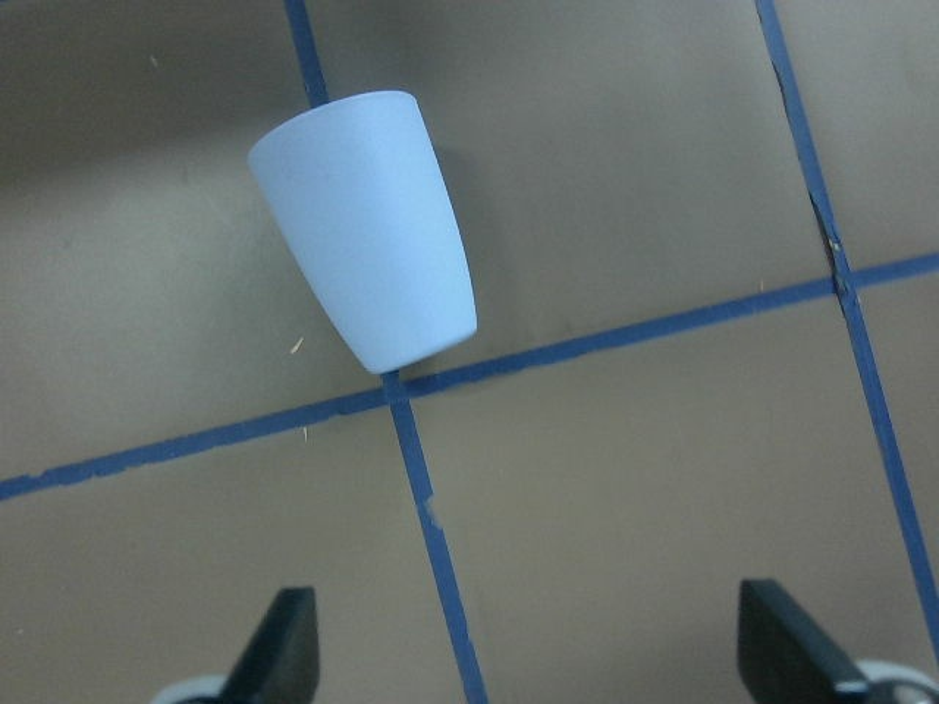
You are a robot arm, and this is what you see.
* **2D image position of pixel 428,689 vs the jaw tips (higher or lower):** lower
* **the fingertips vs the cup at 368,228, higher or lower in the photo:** lower
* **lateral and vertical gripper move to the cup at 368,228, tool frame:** 55mm to the left, 96mm up
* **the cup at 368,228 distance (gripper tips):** 165mm
